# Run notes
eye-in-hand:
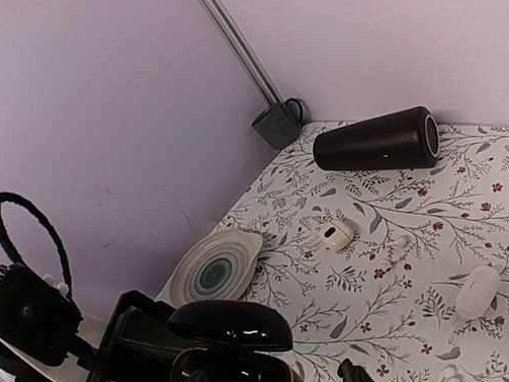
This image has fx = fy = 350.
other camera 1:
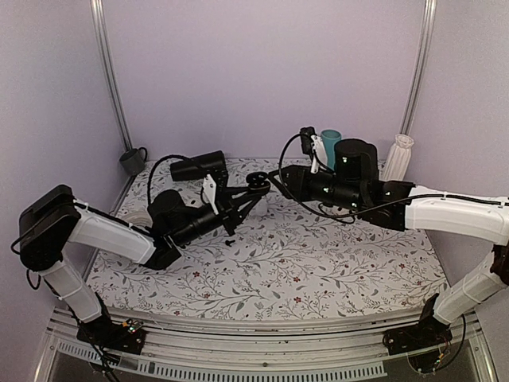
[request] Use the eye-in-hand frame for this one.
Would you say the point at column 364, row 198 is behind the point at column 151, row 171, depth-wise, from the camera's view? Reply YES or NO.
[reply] NO
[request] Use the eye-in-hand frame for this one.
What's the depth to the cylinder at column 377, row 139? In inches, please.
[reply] It's roughly 20.2 inches from the lens.
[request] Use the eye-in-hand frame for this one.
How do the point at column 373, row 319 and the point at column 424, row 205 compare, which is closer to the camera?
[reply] That's the point at column 373, row 319.
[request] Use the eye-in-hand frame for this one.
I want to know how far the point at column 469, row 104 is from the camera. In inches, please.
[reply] 19.6 inches from the camera.
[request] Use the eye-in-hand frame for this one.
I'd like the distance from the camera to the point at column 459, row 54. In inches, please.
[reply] That's 17.5 inches.
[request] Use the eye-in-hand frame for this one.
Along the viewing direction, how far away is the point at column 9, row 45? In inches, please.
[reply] Around 19.3 inches.
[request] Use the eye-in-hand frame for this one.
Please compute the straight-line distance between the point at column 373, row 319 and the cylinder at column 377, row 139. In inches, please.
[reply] roughly 10.8 inches
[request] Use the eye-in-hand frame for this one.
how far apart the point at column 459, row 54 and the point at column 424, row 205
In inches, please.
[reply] I'd say 9.7 inches.
